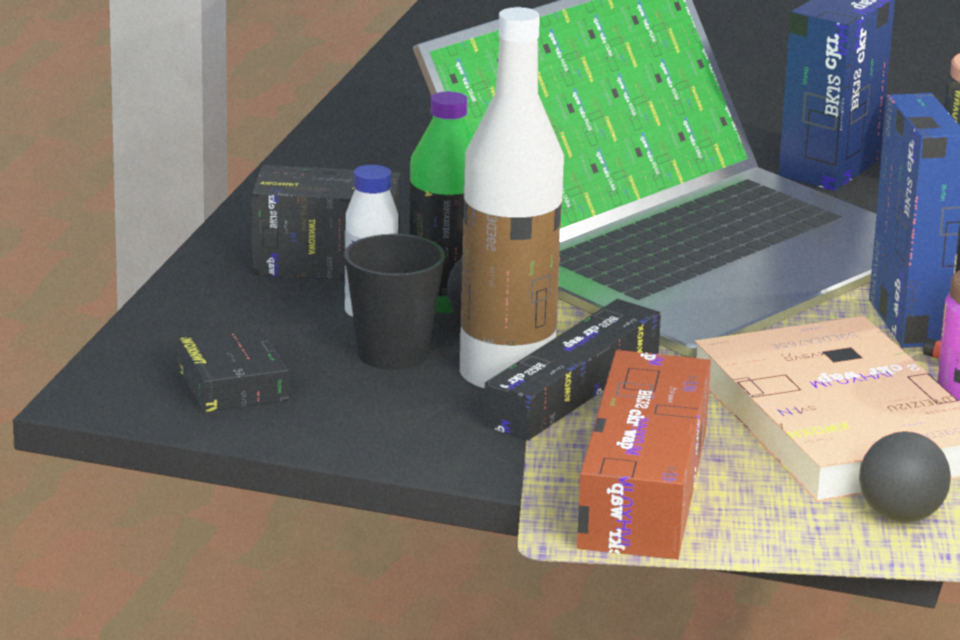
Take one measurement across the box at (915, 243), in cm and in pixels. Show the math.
True size ≈ 20.8 cm
Opposite edges: (906, 347), (929, 93)
Size in pixels = √((929 - 906)² + (347 - 93)²) = 255 px
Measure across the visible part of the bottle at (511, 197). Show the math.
True size ≈ 7.5 cm
Opposite edges: (464, 196), (561, 199)
Size in pixels = √((561 - 464)² + (199 - 196)²) = 97 px
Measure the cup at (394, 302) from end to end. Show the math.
True size ≈ 11.1 cm
Opposite edges: (394, 234), (394, 369)
Size in pixels = 369 - 234 = 135 px
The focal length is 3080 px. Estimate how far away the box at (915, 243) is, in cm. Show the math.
Depth = focal length · true size / size in pixels = 3080 · 20.8 / 255 = 251.2 cm
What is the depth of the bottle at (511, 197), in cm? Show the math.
Depth = focal length · true size / size in pixels = 3080 · 7.5 / 97 = 238.1 cm
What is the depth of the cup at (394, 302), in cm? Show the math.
Depth = focal length · true size / size in pixels = 3080 · 11.1 / 135 = 253.2 cm
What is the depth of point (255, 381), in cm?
238.8
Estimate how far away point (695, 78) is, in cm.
280.6
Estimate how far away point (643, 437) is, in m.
2.231
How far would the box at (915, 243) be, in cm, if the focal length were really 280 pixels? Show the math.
Depth = focal length · true size / size in pixels = 280 · 20.8 / 255 = 22.8 cm
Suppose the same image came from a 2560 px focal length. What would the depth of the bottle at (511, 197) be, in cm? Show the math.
Depth = focal length · true size / size in pixels = 2560 · 7.5 / 97 = 197.9 cm
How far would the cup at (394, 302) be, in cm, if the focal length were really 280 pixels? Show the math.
Depth = focal length · true size / size in pixels = 280 · 11.1 / 135 = 23.0 cm
